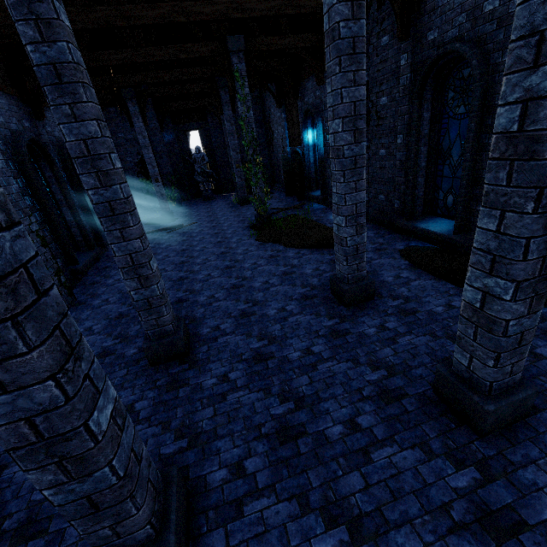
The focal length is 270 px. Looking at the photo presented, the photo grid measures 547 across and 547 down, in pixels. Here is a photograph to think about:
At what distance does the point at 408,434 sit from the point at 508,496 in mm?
939

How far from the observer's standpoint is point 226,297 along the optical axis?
23.2 ft

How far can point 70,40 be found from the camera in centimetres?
329

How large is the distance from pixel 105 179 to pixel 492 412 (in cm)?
556

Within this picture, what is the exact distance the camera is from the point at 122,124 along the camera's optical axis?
18703 mm

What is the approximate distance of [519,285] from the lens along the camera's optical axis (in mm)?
2447

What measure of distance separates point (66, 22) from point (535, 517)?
7.18m

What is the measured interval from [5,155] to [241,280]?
7228mm

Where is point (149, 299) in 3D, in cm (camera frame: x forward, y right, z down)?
(464, -211, 44)

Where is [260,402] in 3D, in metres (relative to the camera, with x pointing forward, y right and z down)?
(4.02, -0.19, 1.89)

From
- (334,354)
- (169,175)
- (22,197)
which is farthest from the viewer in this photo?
(169,175)

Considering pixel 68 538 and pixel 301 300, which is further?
pixel 301 300

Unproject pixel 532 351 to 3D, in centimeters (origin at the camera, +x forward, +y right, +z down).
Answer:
(411, 390, 118)

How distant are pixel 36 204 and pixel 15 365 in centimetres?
940

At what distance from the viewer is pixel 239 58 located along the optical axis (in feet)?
33.5

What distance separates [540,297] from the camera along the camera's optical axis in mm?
2574

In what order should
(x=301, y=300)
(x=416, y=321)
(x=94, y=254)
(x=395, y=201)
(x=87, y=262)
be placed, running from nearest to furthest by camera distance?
(x=416, y=321)
(x=301, y=300)
(x=395, y=201)
(x=87, y=262)
(x=94, y=254)

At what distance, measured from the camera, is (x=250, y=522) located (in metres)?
2.74

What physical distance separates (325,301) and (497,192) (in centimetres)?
412

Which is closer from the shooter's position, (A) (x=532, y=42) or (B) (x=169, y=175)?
(A) (x=532, y=42)

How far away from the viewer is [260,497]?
115 inches

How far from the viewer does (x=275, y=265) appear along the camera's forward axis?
8.45 meters

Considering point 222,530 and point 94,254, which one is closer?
point 222,530
